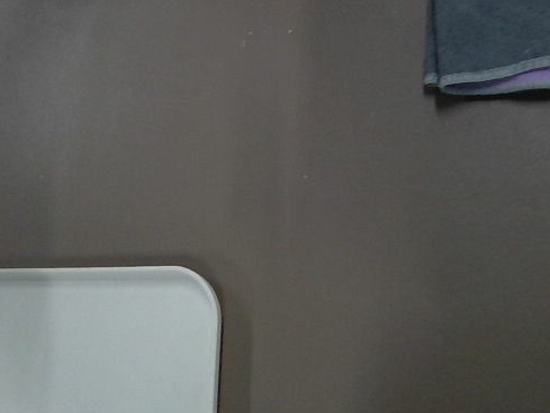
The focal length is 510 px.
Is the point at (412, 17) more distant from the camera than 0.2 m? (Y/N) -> Y.
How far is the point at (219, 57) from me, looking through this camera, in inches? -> Approximately 14.2 in.
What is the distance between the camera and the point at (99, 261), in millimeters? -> Approximately 369 mm.
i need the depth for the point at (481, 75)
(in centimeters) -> Approximately 27.6 cm.
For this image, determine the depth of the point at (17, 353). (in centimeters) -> Approximately 38.2 cm.
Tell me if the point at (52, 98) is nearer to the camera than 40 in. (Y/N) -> Y.
